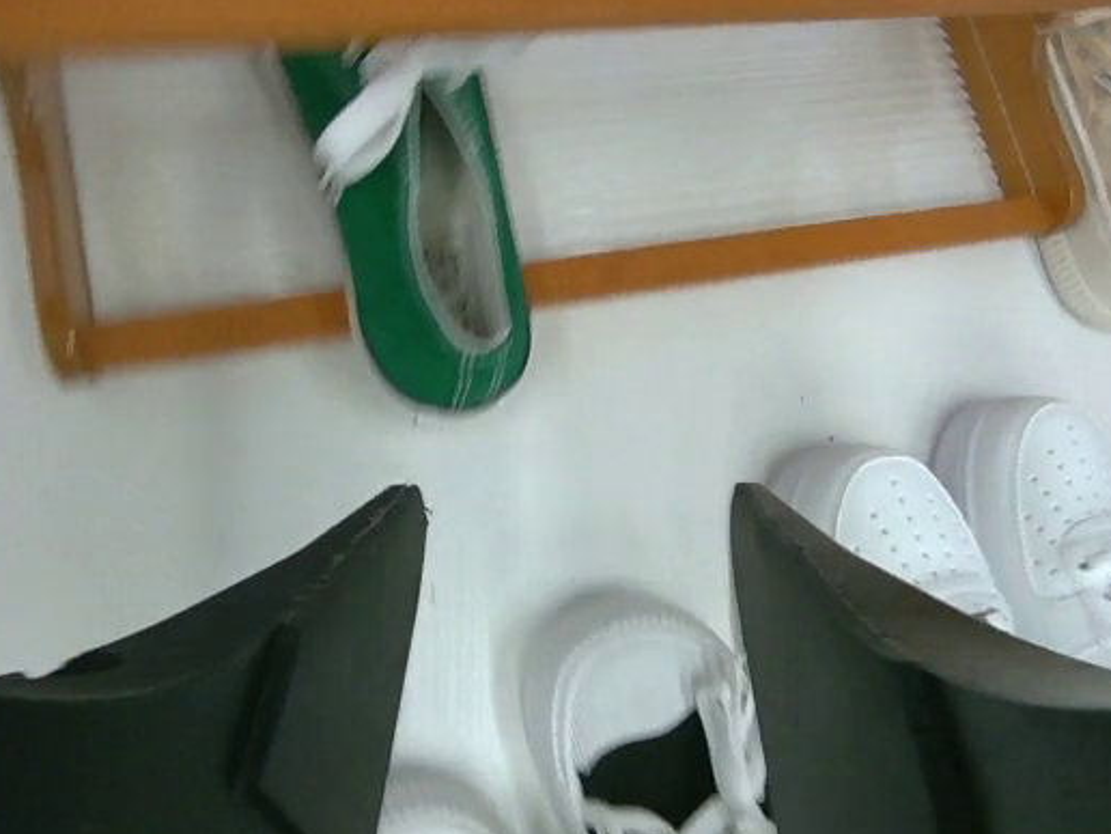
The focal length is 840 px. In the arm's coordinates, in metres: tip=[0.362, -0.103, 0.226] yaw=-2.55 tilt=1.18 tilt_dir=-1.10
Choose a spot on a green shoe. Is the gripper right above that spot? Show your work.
Green shoe: at (408, 147)
Where the gripper would land: (432, 587)
Gap right in the image: about -0.026 m
Gap up in the image: about 0.138 m
Image right, in the arm's axes = (cos(yaw), sin(yaw)) = (cos(-2.55), sin(-2.55)) = (-0.830, -0.558)
Image up, in the arm's axes = (-sin(yaw), cos(yaw)) = (0.558, -0.830)
Move = gap right * image right + gap up * image up = -0.026 * (-0.830, -0.558) + 0.138 * (0.558, -0.830) = (0.099, -0.100) m
Goal = tip + move = (0.362, -0.103) + (0.099, -0.100) = (0.461, -0.203) m
Length of the move = sqrt(0.099^2 + (-0.100)^2) = 0.141 m
Lined up (within 0.02 m)? 0.141 >= 0.02, so no
